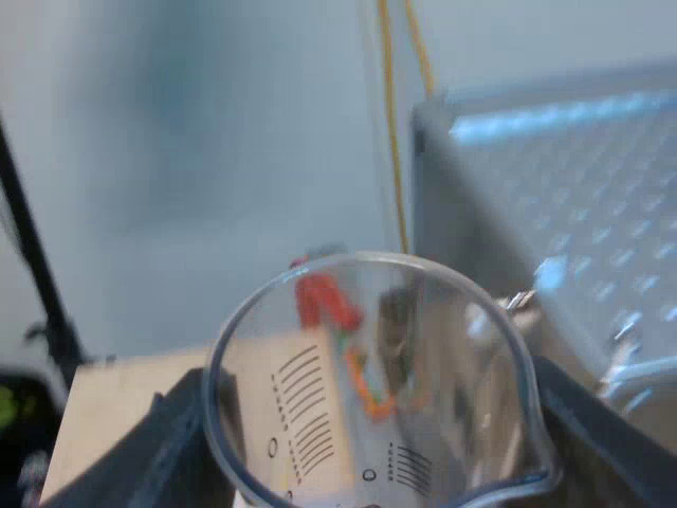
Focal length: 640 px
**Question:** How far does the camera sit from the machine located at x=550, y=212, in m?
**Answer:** 0.29 m.

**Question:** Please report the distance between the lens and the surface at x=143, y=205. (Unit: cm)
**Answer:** 115 cm.

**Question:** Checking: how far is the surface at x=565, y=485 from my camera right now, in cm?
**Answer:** 8 cm.

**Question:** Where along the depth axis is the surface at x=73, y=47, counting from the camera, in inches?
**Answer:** 39 in.

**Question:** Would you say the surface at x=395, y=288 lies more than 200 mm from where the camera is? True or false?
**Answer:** False.

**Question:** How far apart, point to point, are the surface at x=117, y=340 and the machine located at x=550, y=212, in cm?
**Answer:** 115 cm.

